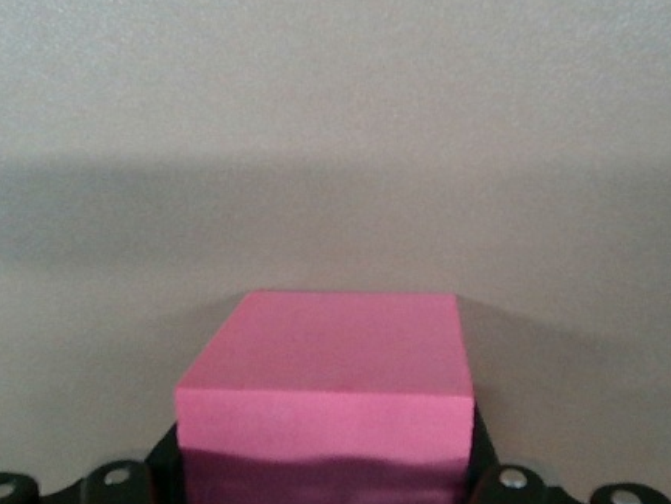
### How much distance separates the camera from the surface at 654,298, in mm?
161 mm

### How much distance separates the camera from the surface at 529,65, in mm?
150 mm

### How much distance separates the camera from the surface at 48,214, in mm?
181 mm

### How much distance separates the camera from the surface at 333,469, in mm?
122 mm

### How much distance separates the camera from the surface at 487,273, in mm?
166 mm

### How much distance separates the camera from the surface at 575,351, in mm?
168 mm

